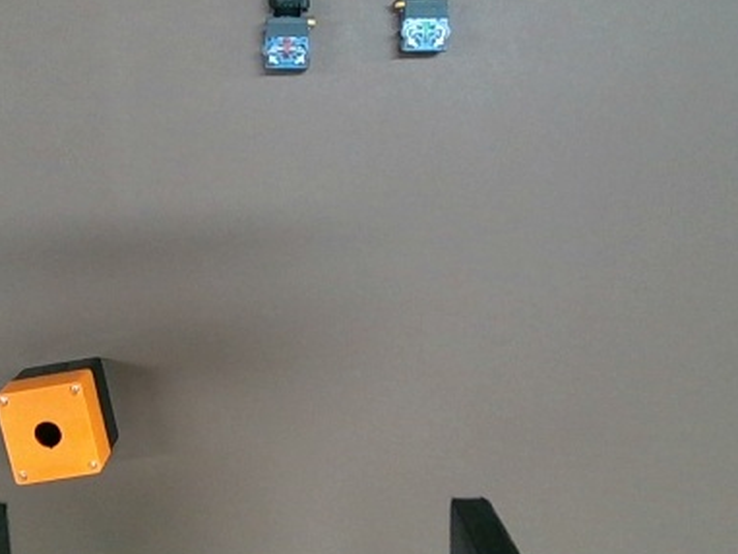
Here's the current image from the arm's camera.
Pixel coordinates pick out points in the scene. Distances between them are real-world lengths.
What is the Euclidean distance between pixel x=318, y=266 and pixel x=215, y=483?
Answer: About 21.6 centimeters.
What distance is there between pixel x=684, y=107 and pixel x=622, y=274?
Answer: About 14.2 centimeters.
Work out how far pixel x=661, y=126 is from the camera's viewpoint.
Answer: About 62.7 centimeters.
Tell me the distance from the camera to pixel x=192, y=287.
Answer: About 62.1 centimeters.
